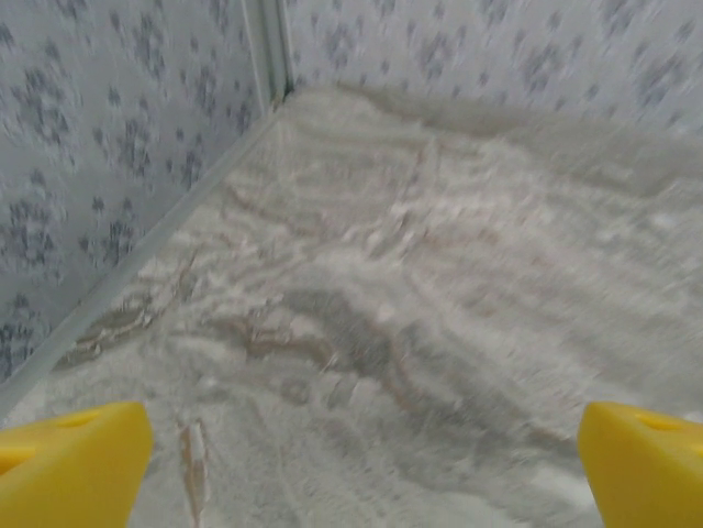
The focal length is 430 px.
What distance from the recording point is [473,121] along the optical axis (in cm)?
45.0

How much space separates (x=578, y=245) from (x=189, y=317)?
0.282 metres

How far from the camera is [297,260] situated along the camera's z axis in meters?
0.316

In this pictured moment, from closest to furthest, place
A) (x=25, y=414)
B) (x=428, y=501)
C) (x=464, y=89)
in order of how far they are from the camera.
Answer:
(x=428, y=501) < (x=25, y=414) < (x=464, y=89)

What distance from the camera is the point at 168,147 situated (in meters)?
0.415

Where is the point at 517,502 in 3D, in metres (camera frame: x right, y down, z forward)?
(0.077, 0.113, 0.203)

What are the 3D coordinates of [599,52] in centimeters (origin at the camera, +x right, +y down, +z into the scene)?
(24.6, -21.5, 43.3)

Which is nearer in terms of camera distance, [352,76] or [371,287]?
[371,287]

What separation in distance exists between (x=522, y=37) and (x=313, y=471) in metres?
0.455

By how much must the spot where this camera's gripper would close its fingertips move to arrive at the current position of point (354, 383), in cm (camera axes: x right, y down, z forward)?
(-0.3, 3.3, 15.5)

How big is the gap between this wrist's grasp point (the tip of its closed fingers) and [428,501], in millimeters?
140

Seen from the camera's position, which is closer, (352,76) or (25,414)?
(25,414)

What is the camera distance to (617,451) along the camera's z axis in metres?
0.080

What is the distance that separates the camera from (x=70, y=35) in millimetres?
298

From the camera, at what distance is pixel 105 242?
0.364m

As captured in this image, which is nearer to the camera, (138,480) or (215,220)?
(138,480)

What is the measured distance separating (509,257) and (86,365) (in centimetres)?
28.8

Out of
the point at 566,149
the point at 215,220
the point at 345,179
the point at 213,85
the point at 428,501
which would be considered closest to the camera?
the point at 428,501

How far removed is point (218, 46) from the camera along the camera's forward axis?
0.454 metres

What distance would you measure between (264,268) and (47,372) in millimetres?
145

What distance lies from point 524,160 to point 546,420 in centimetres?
25.4

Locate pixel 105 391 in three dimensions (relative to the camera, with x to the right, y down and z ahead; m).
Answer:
(-0.145, 0.073, 0.247)

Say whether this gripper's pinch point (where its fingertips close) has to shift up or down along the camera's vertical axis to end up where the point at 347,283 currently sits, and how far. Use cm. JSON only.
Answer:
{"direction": "up", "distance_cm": 2.2}

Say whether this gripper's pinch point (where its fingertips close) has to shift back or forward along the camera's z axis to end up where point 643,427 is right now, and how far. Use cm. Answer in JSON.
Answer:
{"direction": "back", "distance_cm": 1.8}

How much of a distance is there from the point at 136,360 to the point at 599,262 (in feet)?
1.042

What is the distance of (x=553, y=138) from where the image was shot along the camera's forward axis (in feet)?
1.392

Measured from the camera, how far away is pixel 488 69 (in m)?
0.478
